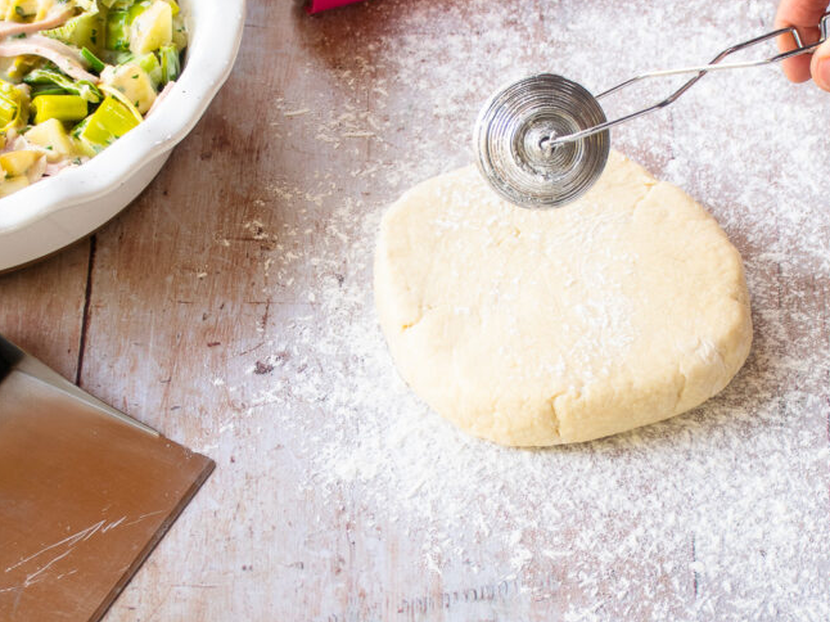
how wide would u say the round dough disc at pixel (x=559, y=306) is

14.9 cm

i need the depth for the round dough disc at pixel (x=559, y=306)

70.5 cm

